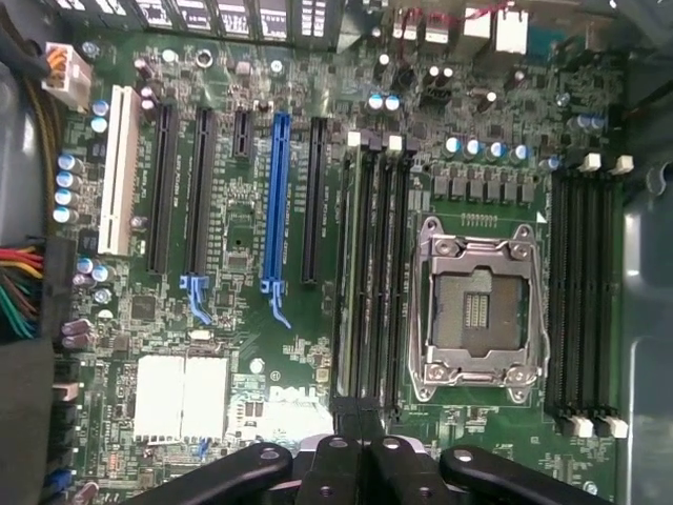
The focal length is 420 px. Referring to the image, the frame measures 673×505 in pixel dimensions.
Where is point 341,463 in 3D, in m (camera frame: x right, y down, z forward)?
(0.001, 0.045, 0.090)

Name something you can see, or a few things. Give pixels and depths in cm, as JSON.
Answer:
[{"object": "CPU socket", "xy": [478, 305], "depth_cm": 23.4}, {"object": "ram", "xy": [352, 274], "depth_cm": 22.6}]

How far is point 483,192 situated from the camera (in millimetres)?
237

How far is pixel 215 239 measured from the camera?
0.224 m

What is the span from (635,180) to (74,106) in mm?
317

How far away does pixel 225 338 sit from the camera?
22.1 centimetres

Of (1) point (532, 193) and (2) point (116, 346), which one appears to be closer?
(2) point (116, 346)

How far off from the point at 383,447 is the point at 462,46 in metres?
0.212

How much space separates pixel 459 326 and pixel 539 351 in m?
0.050

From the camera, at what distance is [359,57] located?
0.237 metres

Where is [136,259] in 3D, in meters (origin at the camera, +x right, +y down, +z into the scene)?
(-0.106, 0.001, 0.219)

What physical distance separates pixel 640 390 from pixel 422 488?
22.0cm

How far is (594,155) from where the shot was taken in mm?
228

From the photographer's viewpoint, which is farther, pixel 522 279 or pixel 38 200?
pixel 522 279

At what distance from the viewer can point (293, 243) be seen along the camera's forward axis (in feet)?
0.747

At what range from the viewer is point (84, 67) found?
0.699 feet

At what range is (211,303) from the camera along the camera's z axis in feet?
0.728

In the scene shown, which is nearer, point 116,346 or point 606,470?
point 116,346
